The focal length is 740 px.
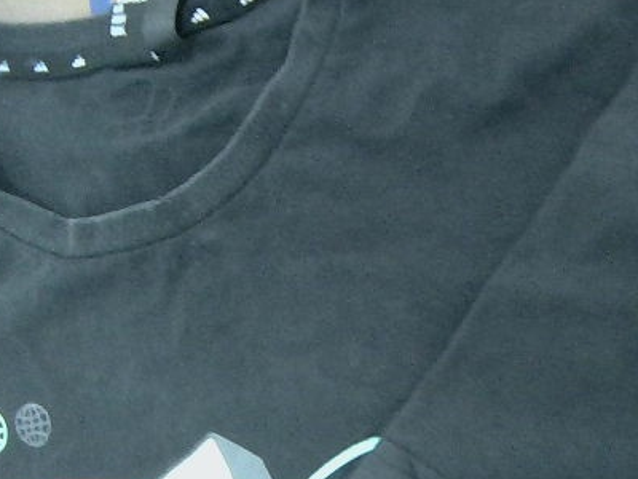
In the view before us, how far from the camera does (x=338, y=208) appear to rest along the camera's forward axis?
25.9 cm

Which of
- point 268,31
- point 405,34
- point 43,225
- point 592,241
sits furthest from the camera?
point 43,225

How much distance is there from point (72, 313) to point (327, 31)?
14.8cm

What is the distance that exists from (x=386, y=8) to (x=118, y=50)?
0.110 metres

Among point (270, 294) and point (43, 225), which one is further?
point (43, 225)

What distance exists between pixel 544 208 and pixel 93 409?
187mm

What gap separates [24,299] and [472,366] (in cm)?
18.5

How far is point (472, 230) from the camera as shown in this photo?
0.240 metres

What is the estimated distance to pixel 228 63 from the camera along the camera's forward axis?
0.282 meters

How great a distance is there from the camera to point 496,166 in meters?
0.239

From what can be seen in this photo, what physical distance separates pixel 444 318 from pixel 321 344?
0.147ft

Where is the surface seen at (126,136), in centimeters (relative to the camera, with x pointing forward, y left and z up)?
(29.4, 7.5, 4.0)

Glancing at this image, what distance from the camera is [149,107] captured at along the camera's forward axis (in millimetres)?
293

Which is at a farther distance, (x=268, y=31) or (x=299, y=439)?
(x=268, y=31)

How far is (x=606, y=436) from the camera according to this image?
209 millimetres

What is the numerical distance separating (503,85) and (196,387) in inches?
6.02

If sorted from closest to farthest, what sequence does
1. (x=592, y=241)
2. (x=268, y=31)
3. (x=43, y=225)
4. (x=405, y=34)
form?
(x=592, y=241) → (x=405, y=34) → (x=268, y=31) → (x=43, y=225)

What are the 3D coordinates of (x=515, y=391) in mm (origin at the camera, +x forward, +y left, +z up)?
(223, -61, -47)

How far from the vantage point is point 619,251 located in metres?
0.214

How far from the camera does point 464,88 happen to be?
0.806ft

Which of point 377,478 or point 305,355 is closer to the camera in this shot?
point 377,478

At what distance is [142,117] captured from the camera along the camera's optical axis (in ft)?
0.964

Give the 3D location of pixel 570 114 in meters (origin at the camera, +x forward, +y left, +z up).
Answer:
(0.231, -0.080, 0.040)
